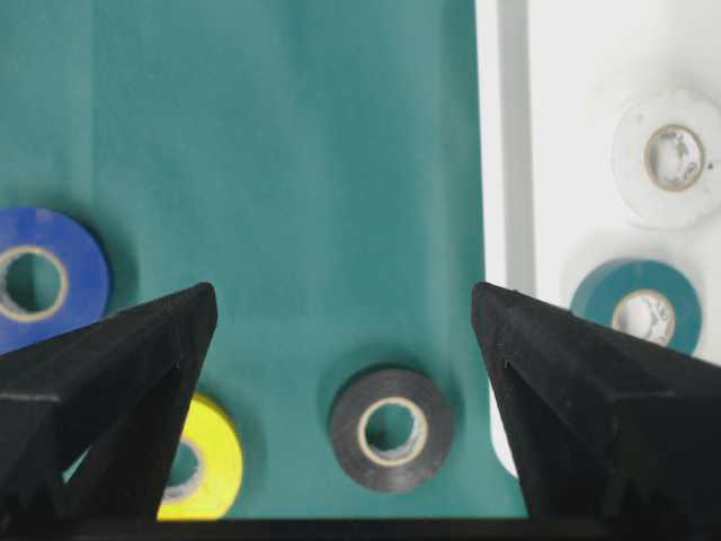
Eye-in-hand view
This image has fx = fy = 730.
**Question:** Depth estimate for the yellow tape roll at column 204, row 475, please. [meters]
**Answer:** 0.371 m

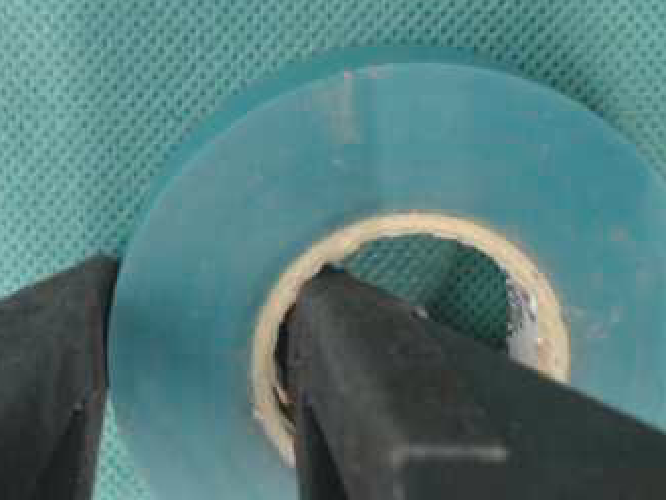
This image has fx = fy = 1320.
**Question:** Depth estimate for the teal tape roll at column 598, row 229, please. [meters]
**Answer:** 0.145 m

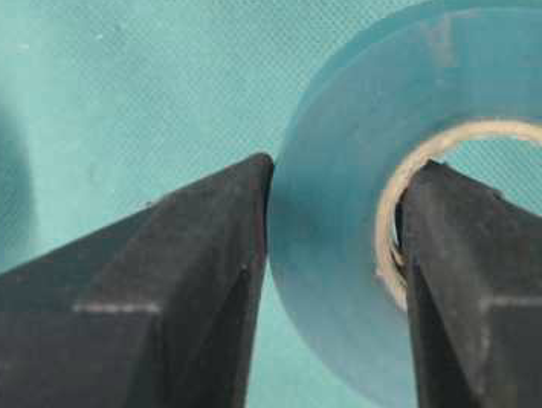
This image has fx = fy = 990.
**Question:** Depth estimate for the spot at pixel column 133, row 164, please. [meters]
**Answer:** 0.240 m

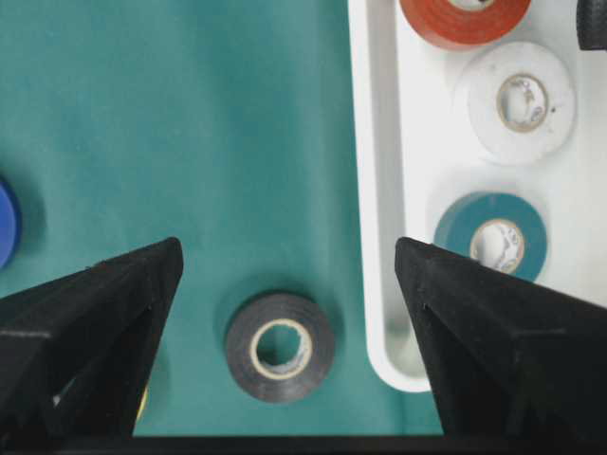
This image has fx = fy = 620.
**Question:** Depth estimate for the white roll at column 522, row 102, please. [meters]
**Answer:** 0.399 m

